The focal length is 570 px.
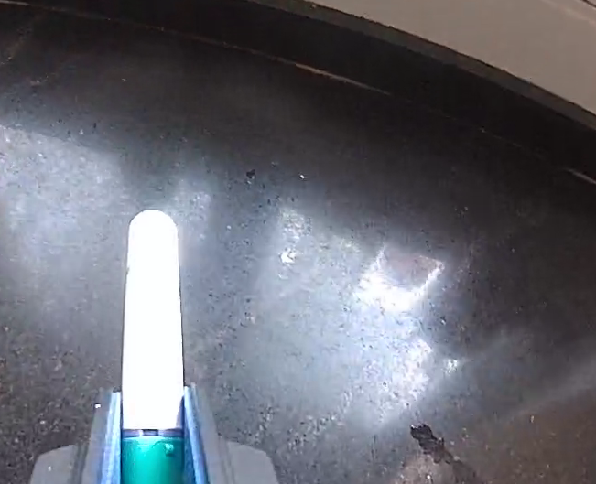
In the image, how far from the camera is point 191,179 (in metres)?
0.298

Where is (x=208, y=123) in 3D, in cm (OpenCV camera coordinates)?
(-5.1, -7.0, 32.4)

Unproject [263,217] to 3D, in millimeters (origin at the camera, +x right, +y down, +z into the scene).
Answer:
(-18, -13, 294)

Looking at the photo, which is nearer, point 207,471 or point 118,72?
point 207,471

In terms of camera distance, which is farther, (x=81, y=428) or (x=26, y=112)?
(x=26, y=112)

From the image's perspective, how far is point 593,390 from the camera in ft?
0.923

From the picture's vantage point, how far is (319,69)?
1.227 feet

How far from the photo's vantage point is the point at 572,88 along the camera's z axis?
1.147ft

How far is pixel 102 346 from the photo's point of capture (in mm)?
234

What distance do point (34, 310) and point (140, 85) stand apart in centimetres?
16.6

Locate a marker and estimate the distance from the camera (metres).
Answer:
(151, 363), 0.116 metres

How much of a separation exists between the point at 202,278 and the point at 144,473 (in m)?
0.167

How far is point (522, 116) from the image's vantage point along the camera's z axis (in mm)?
362

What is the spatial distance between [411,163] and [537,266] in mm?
100

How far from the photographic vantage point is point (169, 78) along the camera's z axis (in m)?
0.342

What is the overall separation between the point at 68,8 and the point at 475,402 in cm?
37.3

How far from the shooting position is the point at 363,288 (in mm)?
282

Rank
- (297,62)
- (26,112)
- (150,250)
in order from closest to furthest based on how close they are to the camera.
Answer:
1. (150,250)
2. (26,112)
3. (297,62)
